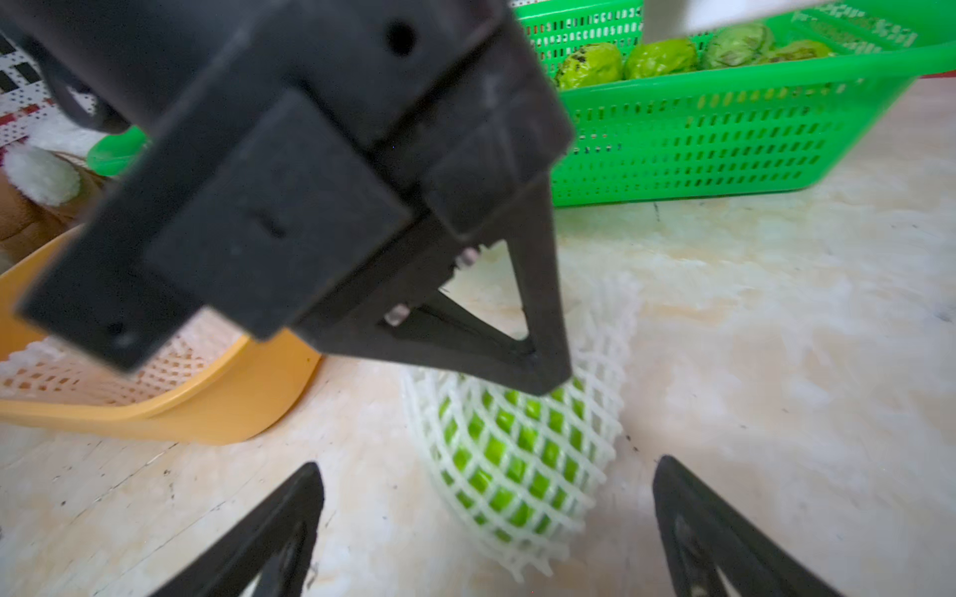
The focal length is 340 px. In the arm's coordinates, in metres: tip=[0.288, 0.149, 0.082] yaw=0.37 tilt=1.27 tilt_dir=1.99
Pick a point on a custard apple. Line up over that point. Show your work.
Custard apple: at (497, 496)
Spot straight below the gripper: (496, 516)
Gap right in the picture: about 0.000 m
Gap up in the picture: about 0.005 m
Picture right, in the arm's axes = (cos(yaw), sin(yaw)) = (cos(0.37), sin(0.37)) = (0.932, 0.362)
Picture up, in the arm's axes = (-sin(yaw), cos(yaw)) = (-0.362, 0.932)
Move = gap right * picture right + gap up * picture up = 0.000 * (0.932, 0.362) + 0.005 * (-0.362, 0.932) = (-0.002, 0.005) m
New position = tip + move = (0.288, 0.149) + (-0.002, 0.005) = (0.286, 0.154) m
Length of the move = sqrt((-0.002)^2 + 0.005^2) = 0.005 m
Lined up before the move (within 0.02 m)? 0.005 < 0.02, so yes
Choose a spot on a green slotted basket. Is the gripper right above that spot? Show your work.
Green slotted basket: at (725, 130)
Spot straight below the gripper: (496, 516)
Gap right in the picture: about 0.158 m
Gap up in the picture: about 0.193 m
Picture right, in the arm's axes = (cos(yaw), sin(yaw)) = (cos(0.37), sin(0.37)) = (0.932, 0.362)
Picture up, in the arm's axes = (-sin(yaw), cos(yaw)) = (-0.362, 0.932)
Move = gap right * picture right + gap up * picture up = 0.158 * (0.932, 0.362) + 0.193 * (-0.362, 0.932) = (0.077, 0.237) m
New position = tip + move = (0.288, 0.149) + (0.077, 0.237) = (0.365, 0.386) m
Length of the move = sqrt(0.077^2 + 0.237^2) = 0.249 m
Lined up (within 0.02 m)? 0.249 >= 0.02, so no
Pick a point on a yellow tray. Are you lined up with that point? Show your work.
Yellow tray: at (233, 408)
Spot straight below the gripper: (496, 516)
Gap right in the picture: about -0.133 m
Gap up in the picture: about 0.049 m
Picture right, in the arm's axes = (cos(yaw), sin(yaw)) = (cos(0.37), sin(0.37)) = (0.932, 0.362)
Picture up, in the arm's axes = (-sin(yaw), cos(yaw)) = (-0.362, 0.932)
Move = gap right * picture right + gap up * picture up = -0.133 * (0.932, 0.362) + 0.049 * (-0.362, 0.932) = (-0.142, -0.002) m
New position = tip + move = (0.288, 0.149) + (-0.142, -0.002) = (0.146, 0.147) m
Length of the move = sqrt((-0.142)^2 + (-0.002)^2) = 0.142 m
Lined up (within 0.02 m)? 0.142 >= 0.02, so no
